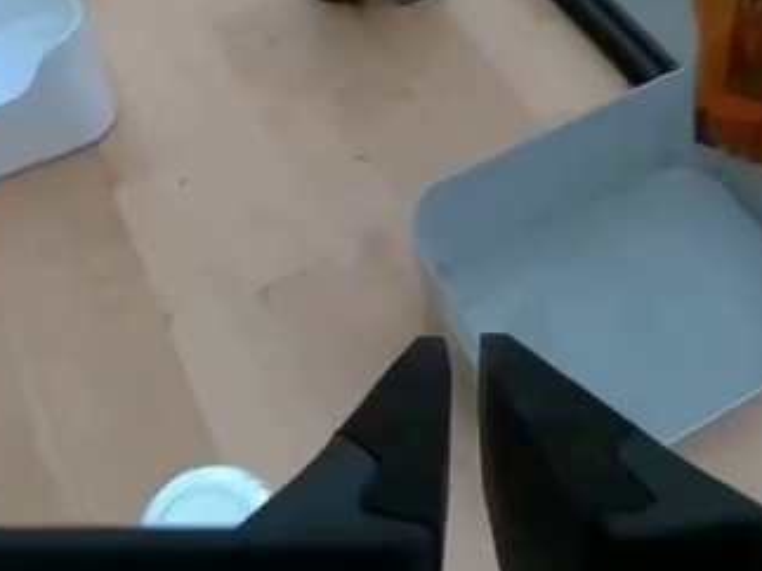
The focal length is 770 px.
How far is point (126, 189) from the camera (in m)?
0.432
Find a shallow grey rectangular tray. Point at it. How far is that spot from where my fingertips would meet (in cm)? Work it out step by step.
Where the fingertips would meet: at (459, 362), depth ≈ 10.9 cm
Shallow grey rectangular tray: at (621, 248), depth ≈ 39.7 cm
Ahead = object depth - fingertip depth = 39.7 - 10.9 = 28.8 cm
Right of the fingertips ≈ 11.2 cm
Down from the fingertips ≈ -1.0 cm
Straight-line distance = sqrt(ahead^2 + right^2 + down^2) = sqrt(28.8^2 + 11.2^2 + (-1.0)^2) = 30.9 cm
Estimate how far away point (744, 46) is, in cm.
24.9
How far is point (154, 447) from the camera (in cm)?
35.5
